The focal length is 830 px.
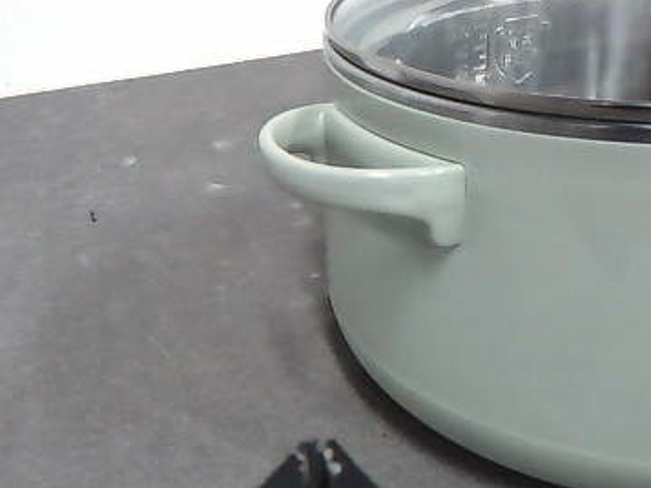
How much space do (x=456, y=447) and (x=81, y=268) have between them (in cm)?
24.0

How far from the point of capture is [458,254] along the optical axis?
0.232 metres

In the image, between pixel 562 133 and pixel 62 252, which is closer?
pixel 562 133

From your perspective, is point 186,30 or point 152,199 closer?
point 152,199

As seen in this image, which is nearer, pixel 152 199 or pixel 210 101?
pixel 152 199

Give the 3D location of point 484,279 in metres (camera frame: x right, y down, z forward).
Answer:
(0.044, 0.010, 0.229)

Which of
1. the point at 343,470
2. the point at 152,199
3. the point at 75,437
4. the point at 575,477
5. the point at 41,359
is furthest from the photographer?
the point at 152,199

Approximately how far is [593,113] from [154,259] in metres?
0.295

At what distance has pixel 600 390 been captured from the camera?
0.226 meters

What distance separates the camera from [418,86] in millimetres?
231

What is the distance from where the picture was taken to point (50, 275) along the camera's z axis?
44.2 centimetres

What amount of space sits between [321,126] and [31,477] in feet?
0.552

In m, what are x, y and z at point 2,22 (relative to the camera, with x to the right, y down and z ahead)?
(-0.272, -0.186, 0.714)

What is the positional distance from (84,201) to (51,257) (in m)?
0.075

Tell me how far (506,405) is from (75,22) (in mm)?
605

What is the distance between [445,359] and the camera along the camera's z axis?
25.4cm

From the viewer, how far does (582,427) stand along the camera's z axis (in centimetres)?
23.4

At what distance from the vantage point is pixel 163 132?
62.6cm

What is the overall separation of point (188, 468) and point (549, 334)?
14.6 cm

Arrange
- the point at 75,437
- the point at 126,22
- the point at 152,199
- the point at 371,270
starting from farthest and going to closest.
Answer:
the point at 126,22 → the point at 152,199 → the point at 75,437 → the point at 371,270

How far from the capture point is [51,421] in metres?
0.331

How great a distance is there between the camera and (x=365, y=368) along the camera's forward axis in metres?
0.310

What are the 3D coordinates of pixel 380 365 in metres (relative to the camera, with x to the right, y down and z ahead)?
(0.019, 0.043, 0.291)
